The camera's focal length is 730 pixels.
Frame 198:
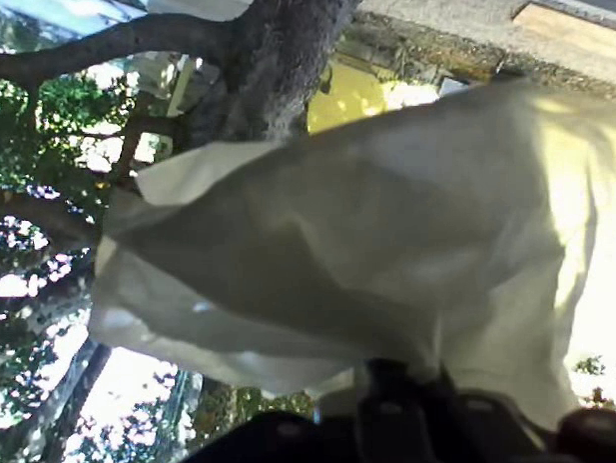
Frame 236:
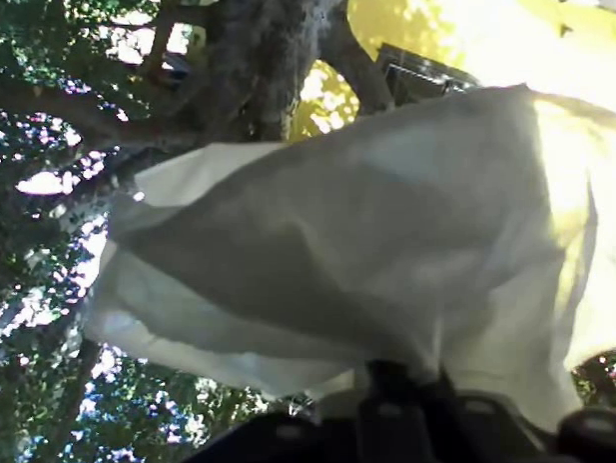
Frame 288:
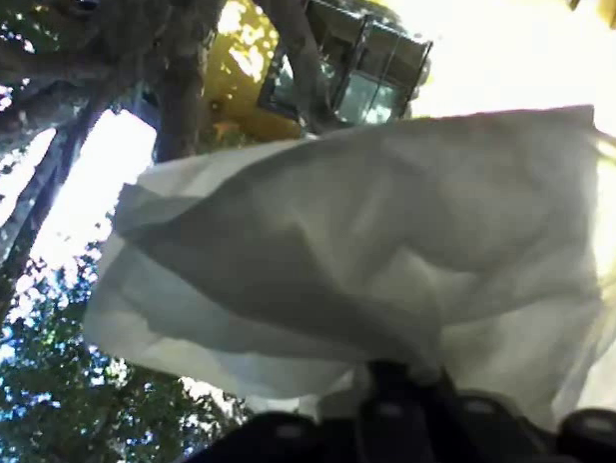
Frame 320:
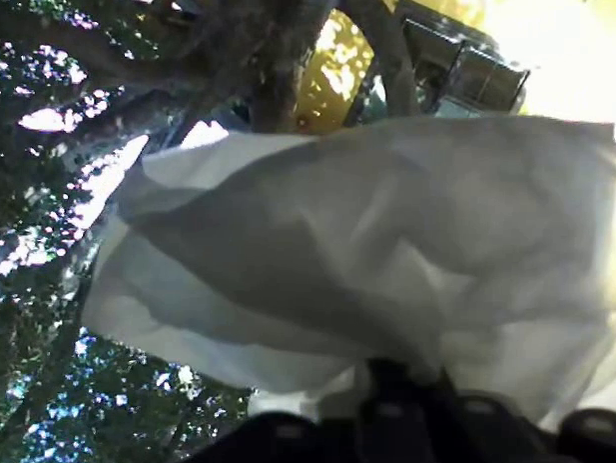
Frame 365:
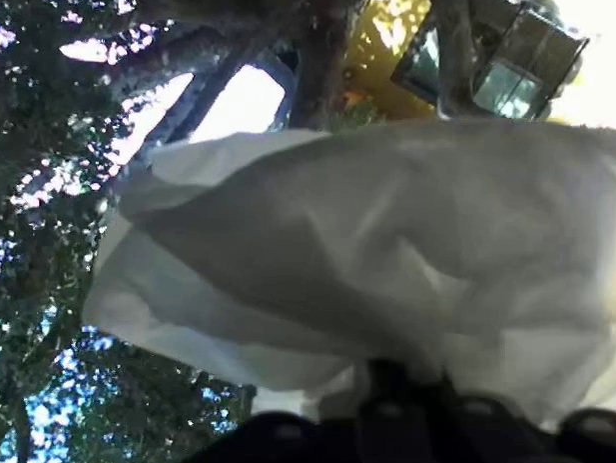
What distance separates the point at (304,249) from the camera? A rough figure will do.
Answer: 14 centimetres
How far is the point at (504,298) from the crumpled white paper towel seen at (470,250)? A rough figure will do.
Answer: 1 centimetre
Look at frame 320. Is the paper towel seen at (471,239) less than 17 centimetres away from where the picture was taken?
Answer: yes
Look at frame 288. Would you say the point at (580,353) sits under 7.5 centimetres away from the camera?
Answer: no
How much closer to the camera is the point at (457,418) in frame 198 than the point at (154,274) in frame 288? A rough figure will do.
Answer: 2 centimetres
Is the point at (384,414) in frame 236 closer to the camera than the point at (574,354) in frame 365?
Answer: yes
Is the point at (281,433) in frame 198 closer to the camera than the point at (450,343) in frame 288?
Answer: yes
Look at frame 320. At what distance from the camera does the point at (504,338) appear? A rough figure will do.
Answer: 14 centimetres
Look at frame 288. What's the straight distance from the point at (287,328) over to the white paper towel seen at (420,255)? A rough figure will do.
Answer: 3 centimetres
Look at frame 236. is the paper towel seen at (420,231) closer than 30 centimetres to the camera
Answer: yes
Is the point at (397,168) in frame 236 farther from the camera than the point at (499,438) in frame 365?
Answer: yes
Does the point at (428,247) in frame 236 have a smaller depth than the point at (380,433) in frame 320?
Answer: no
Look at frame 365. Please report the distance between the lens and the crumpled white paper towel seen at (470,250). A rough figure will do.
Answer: 14 centimetres
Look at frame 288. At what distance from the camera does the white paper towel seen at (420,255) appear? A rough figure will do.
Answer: 13 centimetres
